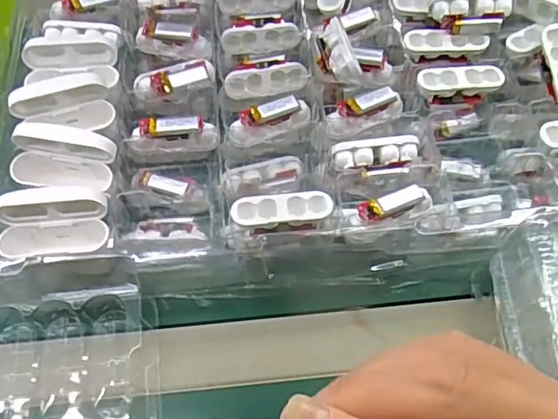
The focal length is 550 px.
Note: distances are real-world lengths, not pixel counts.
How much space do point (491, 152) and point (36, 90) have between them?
32.8 cm

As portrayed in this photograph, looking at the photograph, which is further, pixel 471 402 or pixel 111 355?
pixel 111 355

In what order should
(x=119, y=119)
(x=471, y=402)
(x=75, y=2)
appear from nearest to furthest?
(x=471, y=402) < (x=119, y=119) < (x=75, y=2)

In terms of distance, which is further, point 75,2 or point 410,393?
point 75,2

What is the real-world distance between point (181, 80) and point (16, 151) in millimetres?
122

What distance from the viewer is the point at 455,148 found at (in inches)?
16.33

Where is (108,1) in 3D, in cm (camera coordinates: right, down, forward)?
(-13.6, -16.6, 43.8)

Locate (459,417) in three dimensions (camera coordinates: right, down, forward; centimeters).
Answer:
(4.7, 5.4, 14.2)

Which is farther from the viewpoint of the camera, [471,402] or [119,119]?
[119,119]

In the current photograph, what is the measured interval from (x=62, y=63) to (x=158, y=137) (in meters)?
0.096

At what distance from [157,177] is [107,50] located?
104mm

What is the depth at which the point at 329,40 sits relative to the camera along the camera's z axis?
402mm

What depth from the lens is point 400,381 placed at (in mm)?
148

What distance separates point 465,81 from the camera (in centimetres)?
39.8

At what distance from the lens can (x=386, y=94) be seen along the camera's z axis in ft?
1.295

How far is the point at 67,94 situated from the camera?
0.379 metres

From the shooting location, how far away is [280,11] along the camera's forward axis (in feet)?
1.523

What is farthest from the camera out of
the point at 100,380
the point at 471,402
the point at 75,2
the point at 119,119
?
the point at 75,2

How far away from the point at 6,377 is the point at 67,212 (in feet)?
0.361

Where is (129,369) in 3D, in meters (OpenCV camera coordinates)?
(-0.094, 0.101, 0.345)

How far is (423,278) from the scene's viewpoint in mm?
375

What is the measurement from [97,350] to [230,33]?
0.256m

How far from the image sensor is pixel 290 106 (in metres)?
0.391
